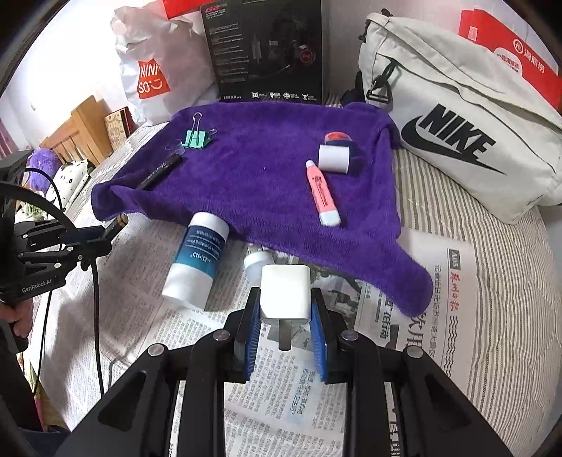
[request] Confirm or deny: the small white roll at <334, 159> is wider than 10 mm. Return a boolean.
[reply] True
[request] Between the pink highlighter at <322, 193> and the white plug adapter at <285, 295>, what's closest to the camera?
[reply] The nearer one is the white plug adapter.
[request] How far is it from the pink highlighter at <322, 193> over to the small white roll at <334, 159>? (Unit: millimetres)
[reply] Just about 44 mm.
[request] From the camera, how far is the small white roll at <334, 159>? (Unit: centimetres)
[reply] I'd estimate 20.3 cm.
